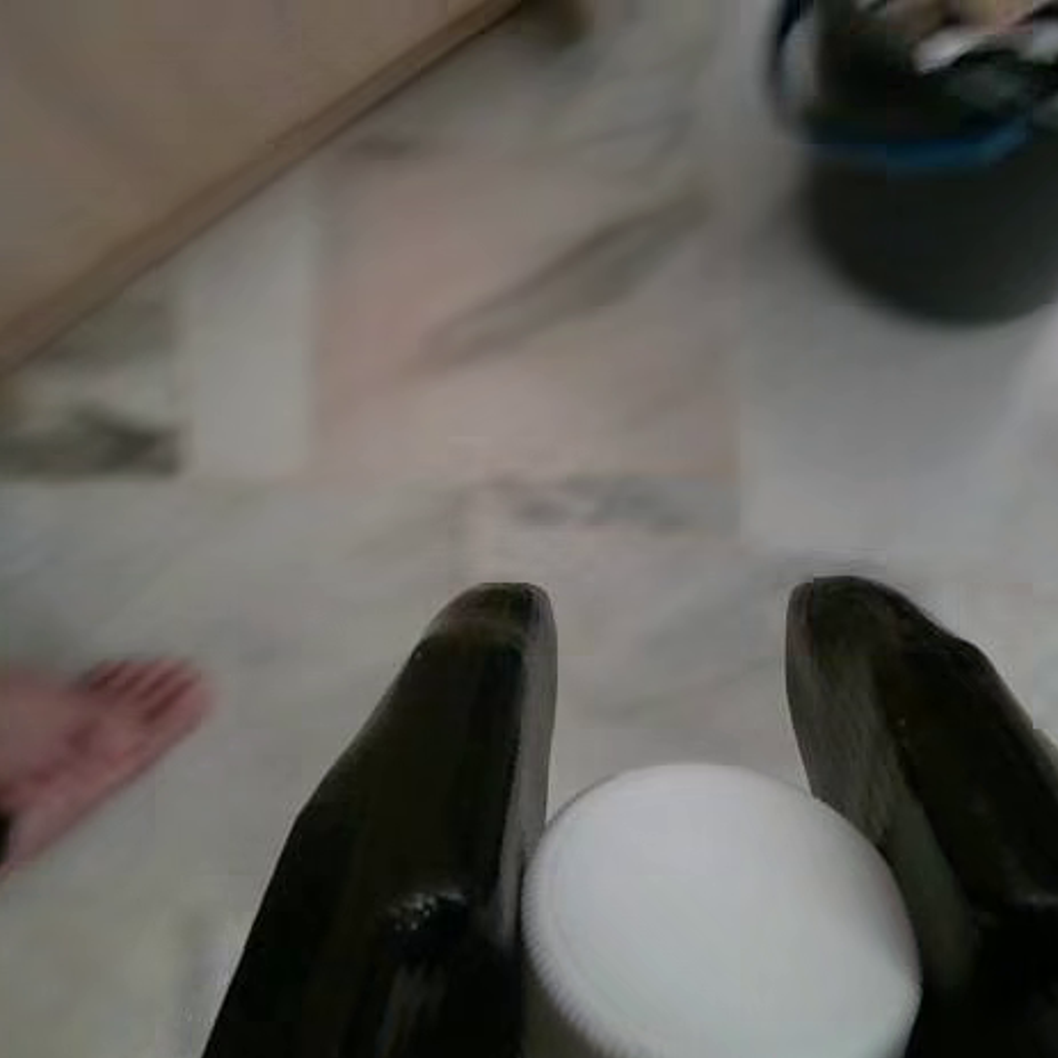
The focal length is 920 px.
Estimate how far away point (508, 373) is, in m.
0.759
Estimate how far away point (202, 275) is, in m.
0.807
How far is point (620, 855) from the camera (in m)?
0.066
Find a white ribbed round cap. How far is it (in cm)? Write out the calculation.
Pixel: (720, 935)
Endpoints: (524, 928), (910, 928)
Size in pixels = 910 - 524 = 386 px
Real size ≈ 2.6 cm
Depth = focal length × real size / size in pixels = 920 × 2.6 / 386 = 6.2 cm
